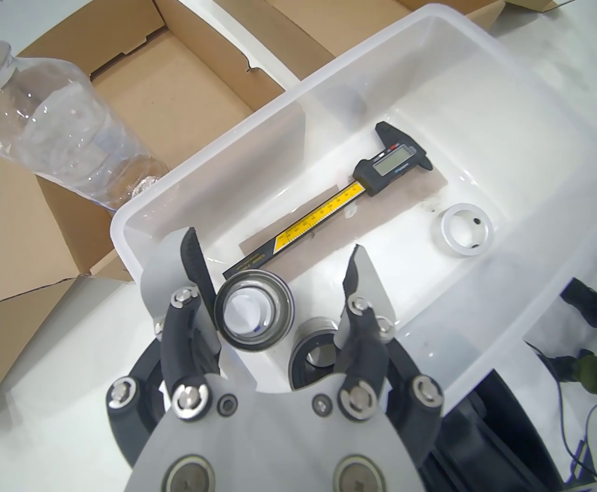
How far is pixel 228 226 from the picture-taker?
0.223 metres

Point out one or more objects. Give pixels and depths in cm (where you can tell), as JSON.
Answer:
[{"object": "caliper", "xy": [326, 210], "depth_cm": 21.6}, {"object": "bearing", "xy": [255, 310]}, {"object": "bin", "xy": [467, 79], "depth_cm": 17.3}]

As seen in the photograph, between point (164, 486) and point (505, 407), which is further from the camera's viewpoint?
point (505, 407)

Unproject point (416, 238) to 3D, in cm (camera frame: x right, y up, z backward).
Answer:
(13.1, 1.0, -21.4)

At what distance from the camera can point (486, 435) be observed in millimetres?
515

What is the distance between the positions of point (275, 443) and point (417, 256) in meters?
0.210

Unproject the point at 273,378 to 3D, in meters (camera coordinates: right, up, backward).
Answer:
(-0.009, -0.116, -0.196)

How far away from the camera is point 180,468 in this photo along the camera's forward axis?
4.6 cm

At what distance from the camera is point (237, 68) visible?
0.218 meters

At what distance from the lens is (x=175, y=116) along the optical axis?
0.858 ft

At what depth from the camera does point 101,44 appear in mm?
264

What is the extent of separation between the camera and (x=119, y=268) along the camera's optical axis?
0.178 meters

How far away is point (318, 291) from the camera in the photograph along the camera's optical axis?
0.692 ft

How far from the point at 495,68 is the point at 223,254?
0.901ft

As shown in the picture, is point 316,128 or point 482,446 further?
point 482,446

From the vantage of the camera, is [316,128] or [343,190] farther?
[343,190]

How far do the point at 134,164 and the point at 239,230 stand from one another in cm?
10.3

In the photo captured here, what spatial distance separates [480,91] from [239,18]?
0.307 meters
